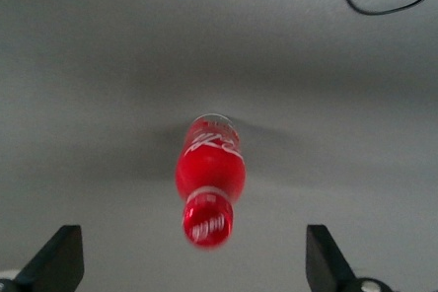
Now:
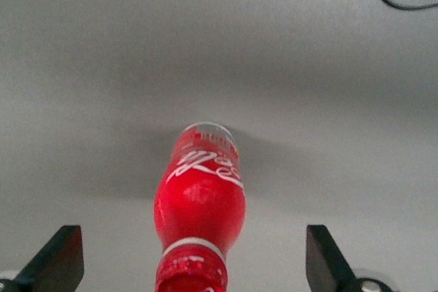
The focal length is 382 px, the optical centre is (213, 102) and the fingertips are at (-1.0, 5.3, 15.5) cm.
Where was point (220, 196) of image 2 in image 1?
[225, 163]
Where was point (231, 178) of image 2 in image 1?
[233, 151]
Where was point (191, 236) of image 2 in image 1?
[206, 185]
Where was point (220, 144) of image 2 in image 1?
[224, 129]
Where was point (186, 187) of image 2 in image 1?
[200, 157]
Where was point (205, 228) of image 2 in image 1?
[216, 184]
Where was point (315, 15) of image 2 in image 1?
[297, 22]
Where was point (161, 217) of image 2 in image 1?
[181, 180]
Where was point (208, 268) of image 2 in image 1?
[220, 205]
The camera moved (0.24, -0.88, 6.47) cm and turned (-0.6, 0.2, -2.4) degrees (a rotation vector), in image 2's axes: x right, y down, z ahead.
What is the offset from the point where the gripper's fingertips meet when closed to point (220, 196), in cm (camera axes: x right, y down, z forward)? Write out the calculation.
Same point in image 1: (225, 163)
Lens distortion: small
Corrected for the turn = (225, 163) rotated by (0.6, -0.2, 2.4) degrees = (221, 159)
Disparity in y = 159 - 196 = -37 px
Pixels from centre = 159 - 102 = 57 px
Depth = (focal length × move down - pixels from centre × move ahead) / disparity = (382 × (-0.88) - 57 × 6.47) / (-37) = (-336.16 - 368.79) / (-37) = -704.95 / (-37) = 19.1 cm
Right of the camera = (x - centre x) × depth / focal length = (220 - 213) × 19.1 / 382 = 0.4 cm
Down from the camera = (y - centre y) × depth / focal length = (196 - 102) × 19.1 / 382 = 4.7 cm
From the fingertips = (right, down, depth) - fingertips = (0.4, 4.7, 19.1) - (-1.0, 5.3, 15.5) = (1.4, -0.6, 3.6) cm
Between the fingers? no
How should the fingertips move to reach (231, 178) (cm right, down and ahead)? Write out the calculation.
Same point in image 1: (233, 151)
Lens distortion: small
Corrected for the turn = (233, 151) rotated by (0.6, -0.2, 2.4) degrees = (230, 148)
Disparity in y = 148 - 178 = -30 px
Pixels from centre = 148 - 102 = 46 px
Depth = (focal length × move down - pixels from centre × move ahead) / disparity = (382 × (-0.88) - 46 × 6.47) / (-30) = (-336.16 - 297.62) / (-30) = -633.78 / (-30) = 21.1 cm
Right of the camera = (x - centre x) × depth / focal length = (231 - 213) × 21.1 / 382 = 1.0 cm
Down from the camera = (y - centre y) × depth / focal length = (178 - 102) × 21.1 / 382 = 4.2 cm
From the fingertips = (right, down, depth) - fingertips = (1.0, 4.2, 21.1) - (-1.0, 5.3, 15.5) = (2.0, -1.1, 5.6) cm
Between the fingers? no
